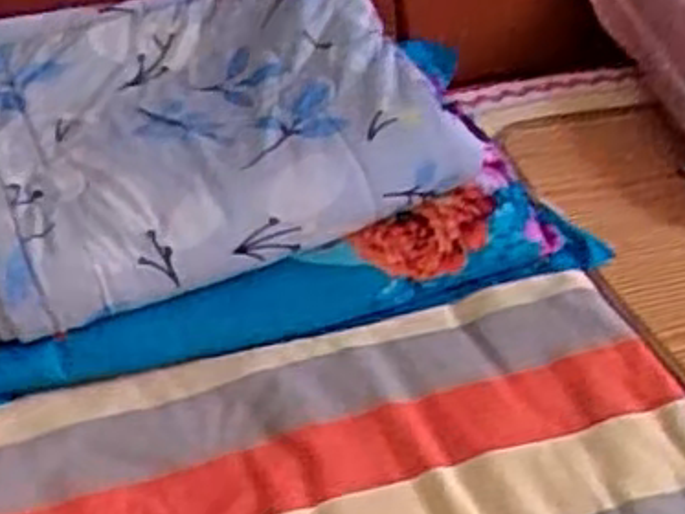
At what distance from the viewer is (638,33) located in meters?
1.340

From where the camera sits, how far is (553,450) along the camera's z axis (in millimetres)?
900

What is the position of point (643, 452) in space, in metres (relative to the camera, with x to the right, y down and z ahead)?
(0.235, 0.152, 0.896)

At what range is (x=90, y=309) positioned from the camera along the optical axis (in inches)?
38.08

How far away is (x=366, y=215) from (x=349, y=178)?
0.041 m

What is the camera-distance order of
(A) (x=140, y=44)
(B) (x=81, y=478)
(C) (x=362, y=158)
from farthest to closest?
1. (A) (x=140, y=44)
2. (C) (x=362, y=158)
3. (B) (x=81, y=478)

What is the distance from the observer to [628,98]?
1.303 metres

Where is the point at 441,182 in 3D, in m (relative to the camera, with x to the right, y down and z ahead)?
(0.093, -0.070, 1.068)

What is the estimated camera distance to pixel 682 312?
1.040 metres

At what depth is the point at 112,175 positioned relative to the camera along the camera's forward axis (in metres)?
1.013

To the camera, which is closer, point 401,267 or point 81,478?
point 81,478

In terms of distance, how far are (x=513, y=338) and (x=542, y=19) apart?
574 millimetres

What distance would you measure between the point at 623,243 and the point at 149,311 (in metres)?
0.472

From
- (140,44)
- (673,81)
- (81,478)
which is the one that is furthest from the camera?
(673,81)

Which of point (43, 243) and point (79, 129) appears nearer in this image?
point (43, 243)

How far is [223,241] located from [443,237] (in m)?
0.213

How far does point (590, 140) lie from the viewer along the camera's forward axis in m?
1.268

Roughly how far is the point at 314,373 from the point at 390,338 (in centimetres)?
7.9

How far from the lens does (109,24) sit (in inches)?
45.42

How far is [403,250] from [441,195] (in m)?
0.067

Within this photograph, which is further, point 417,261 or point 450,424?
point 417,261

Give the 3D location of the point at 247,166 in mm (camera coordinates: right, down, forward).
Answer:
(-86, -82, 1011)

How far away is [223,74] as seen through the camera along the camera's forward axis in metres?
1.134
